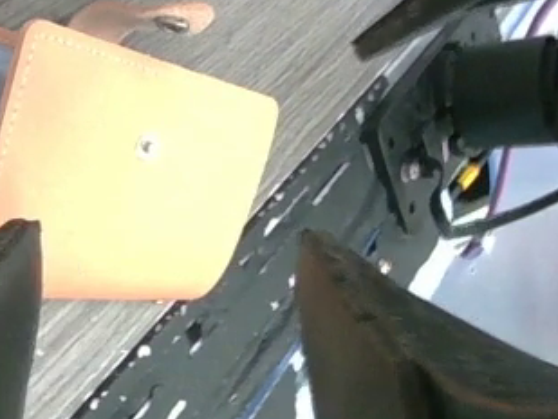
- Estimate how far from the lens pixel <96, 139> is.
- 20.5 centimetres
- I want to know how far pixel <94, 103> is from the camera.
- 20.0 centimetres
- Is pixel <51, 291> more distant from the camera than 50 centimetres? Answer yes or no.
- no
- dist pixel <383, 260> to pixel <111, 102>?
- 23.9 centimetres
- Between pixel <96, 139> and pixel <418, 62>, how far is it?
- 28.7 centimetres
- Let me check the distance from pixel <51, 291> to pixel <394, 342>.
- 14.6 centimetres
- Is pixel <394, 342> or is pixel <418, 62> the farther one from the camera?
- pixel <418, 62>
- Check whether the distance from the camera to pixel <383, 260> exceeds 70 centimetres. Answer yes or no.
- no
